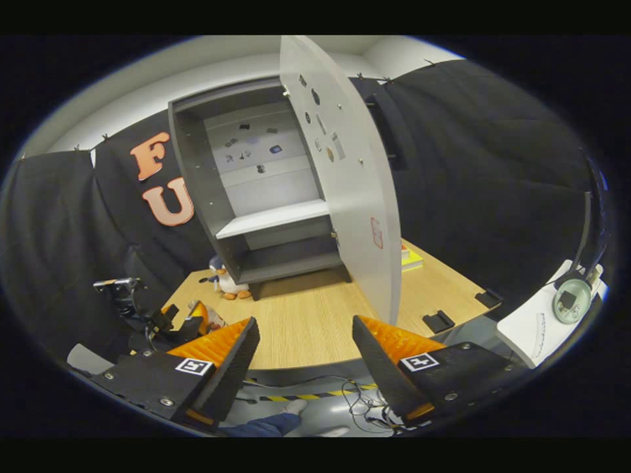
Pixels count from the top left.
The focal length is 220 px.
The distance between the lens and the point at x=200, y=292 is 92.2 centimeters.
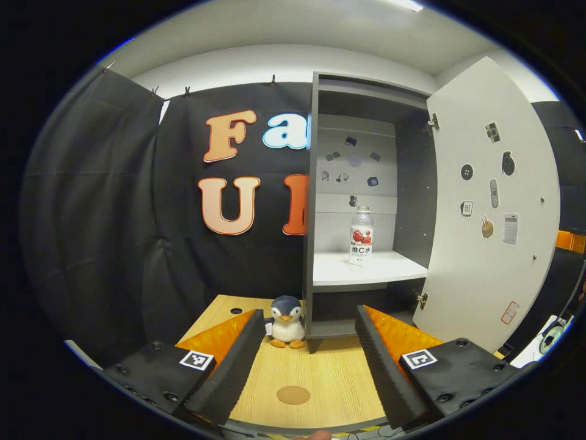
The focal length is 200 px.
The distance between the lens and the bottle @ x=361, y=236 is 50.4 centimeters.
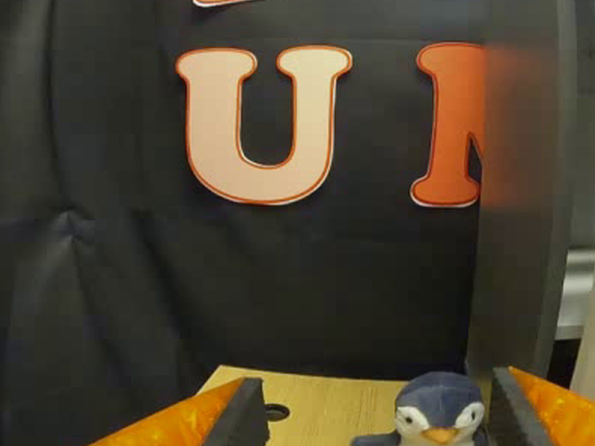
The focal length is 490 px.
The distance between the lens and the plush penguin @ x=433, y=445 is 48.2 centimeters.
